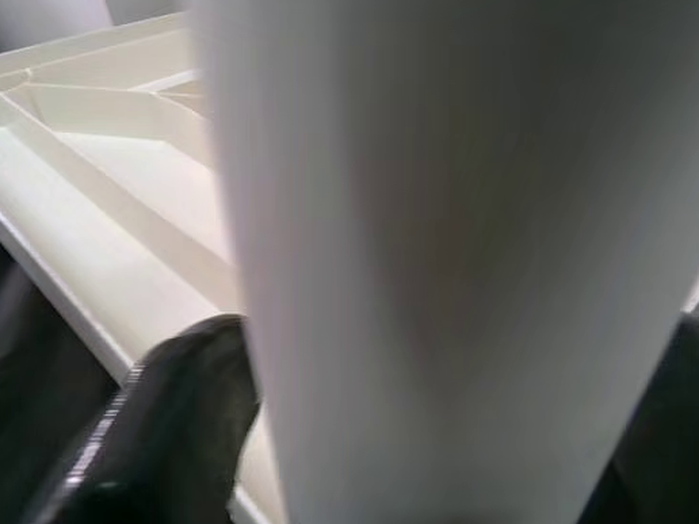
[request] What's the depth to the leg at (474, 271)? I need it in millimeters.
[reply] 47 mm
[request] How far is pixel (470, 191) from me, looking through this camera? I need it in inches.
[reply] 1.7 in
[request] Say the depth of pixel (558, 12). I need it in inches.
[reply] 1.4 in
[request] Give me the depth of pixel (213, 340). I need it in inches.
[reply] 3.1 in
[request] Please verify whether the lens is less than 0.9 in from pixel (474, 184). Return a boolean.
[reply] false
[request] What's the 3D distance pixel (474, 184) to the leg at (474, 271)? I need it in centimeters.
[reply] 0.8 cm
